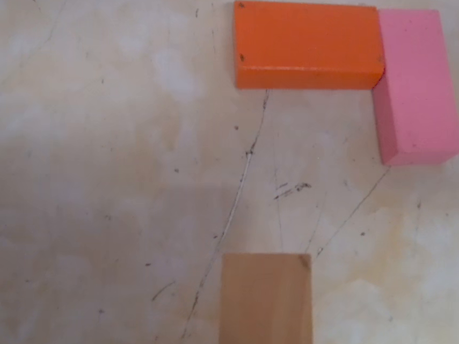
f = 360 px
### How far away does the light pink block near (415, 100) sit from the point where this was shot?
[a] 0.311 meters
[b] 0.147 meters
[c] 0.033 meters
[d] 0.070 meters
b

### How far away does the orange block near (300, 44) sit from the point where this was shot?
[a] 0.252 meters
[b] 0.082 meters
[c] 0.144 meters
c

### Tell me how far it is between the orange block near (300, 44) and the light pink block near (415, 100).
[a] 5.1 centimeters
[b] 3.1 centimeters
a

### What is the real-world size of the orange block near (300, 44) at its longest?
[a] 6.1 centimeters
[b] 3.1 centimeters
a

